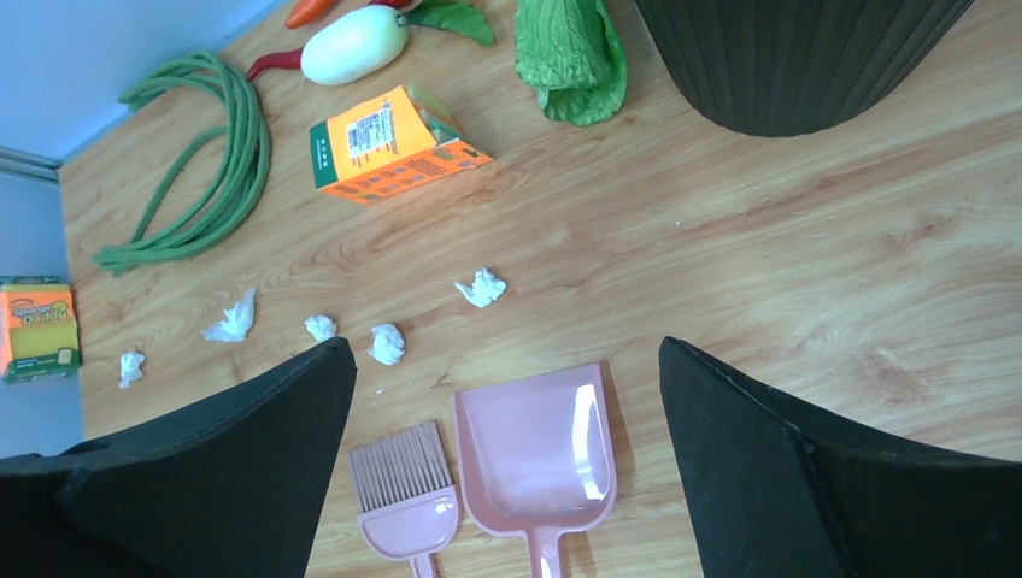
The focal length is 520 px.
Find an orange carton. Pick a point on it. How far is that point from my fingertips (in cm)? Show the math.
Where the fingertips would meet: pixel (485, 349), depth ≈ 14.9 cm
Orange carton: pixel (392, 145), depth ≈ 45.5 cm
Ahead = object depth - fingertip depth = 45.5 - 14.9 = 30.6 cm
Right of the fingertips ≈ -9.4 cm
Down from the fingertips ≈ -14.2 cm
Total distance = √(ahead² + right² + down²) = √(30.6² + (-9.4)² + (-14.2)²) = 35.0 cm
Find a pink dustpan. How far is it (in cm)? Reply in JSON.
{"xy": [530, 422], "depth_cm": 45.8}
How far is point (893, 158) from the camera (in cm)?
36.4
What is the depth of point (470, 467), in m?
0.475
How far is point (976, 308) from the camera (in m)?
0.338
